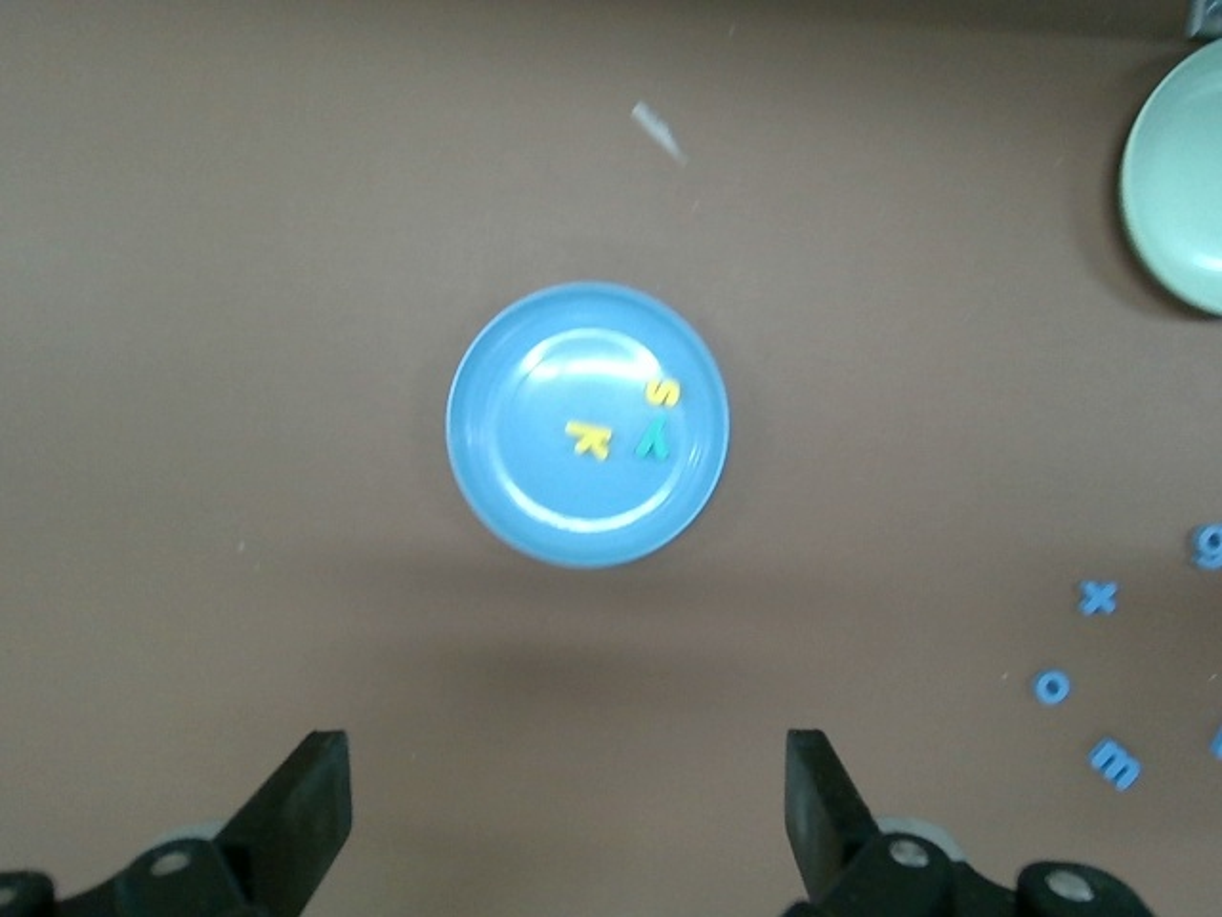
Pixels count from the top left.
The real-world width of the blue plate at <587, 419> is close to 197 millimetres.
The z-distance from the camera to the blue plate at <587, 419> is 534 millimetres.
